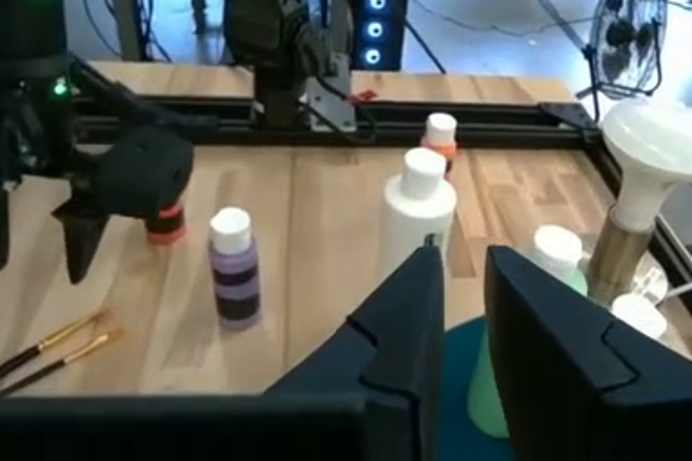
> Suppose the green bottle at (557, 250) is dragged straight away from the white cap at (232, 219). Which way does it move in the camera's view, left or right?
right
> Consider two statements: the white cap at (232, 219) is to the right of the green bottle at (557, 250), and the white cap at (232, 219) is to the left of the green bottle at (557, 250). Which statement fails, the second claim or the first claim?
the first claim
